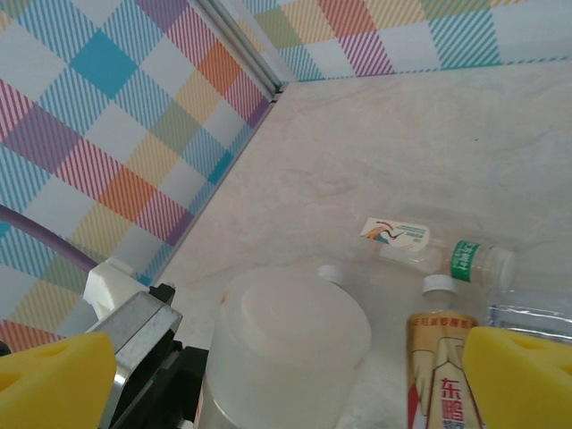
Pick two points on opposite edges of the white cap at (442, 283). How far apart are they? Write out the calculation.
Real span ≈ 2.9 cm
Edges: (424, 283), (455, 284)
Span in pixels = √((455 − 424)² + (284 − 283)²) = 31 px
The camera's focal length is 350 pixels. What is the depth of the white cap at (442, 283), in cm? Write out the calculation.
Depth = focal length × real span ÷ span in pixels = 350 × 2.9 ÷ 31 = 32.7 cm
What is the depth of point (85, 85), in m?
0.63
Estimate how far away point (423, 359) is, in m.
0.30
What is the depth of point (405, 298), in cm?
40.0
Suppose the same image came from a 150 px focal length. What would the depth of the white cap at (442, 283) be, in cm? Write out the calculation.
Depth = focal length × real span ÷ span in pixels = 150 × 2.9 ÷ 31 = 14.0 cm
